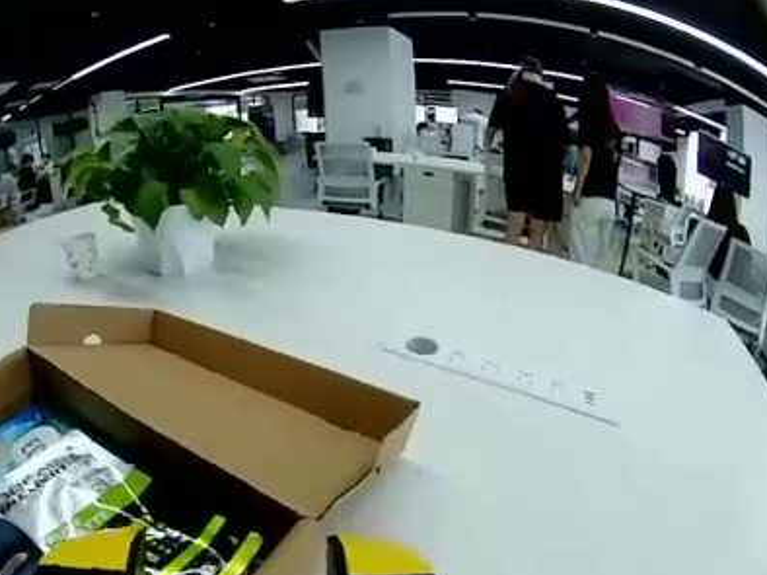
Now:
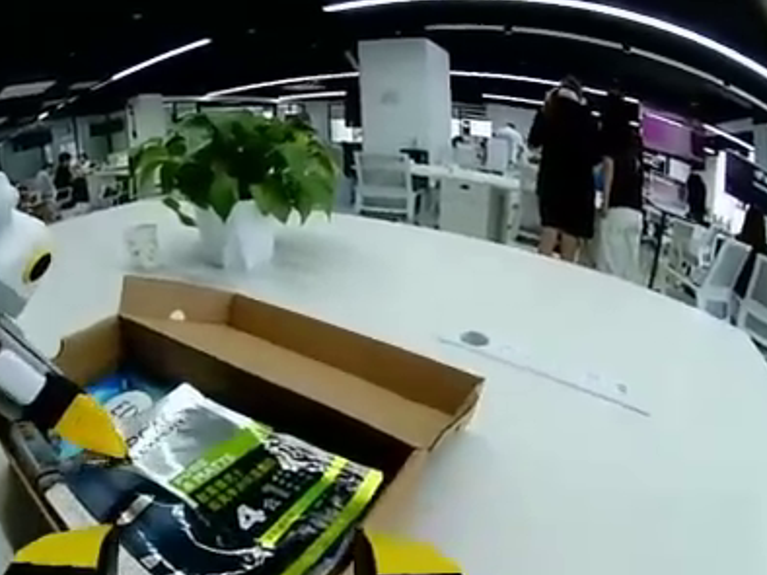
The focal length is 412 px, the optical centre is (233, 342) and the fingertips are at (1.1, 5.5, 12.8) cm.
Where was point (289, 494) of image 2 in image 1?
[159, 557]
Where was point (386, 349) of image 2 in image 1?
[315, 372]
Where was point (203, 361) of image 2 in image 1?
[97, 401]
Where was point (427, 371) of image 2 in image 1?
[359, 395]
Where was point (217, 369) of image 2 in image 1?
[109, 410]
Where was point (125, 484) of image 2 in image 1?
[7, 538]
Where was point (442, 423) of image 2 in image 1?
[370, 456]
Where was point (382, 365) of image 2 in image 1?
[311, 388]
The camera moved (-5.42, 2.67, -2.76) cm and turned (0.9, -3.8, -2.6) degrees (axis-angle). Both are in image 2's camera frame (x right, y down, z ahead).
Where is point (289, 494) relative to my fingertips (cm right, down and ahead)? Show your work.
Match in image 1: (159, 557)
Lens distortion: too large to triangulate
Estimated depth: about 20.1 cm
Right of the camera: about 2.8 cm
Down from the camera: about 7.8 cm
From the fingertips = (right, down, depth) - fingertips = (2.8, 7.8, 20.1) - (1.1, 5.5, 12.8) = (1.7, 2.3, 7.3) cm
If I closed now, would that point be between the fingertips? no
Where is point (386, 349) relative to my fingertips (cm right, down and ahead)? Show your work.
Match in image 1: (315, 372)
Lens distortion: too large to triangulate
Estimated depth: about 35.8 cm
Right of the camera: about 13.9 cm
Down from the camera: about 0.7 cm
From the fingertips = (right, down, depth) - fingertips = (13.9, 0.7, 35.8) - (1.1, 5.5, 12.8) = (12.8, -4.8, 23.0) cm
If I closed now, would that point be between the fingertips? no
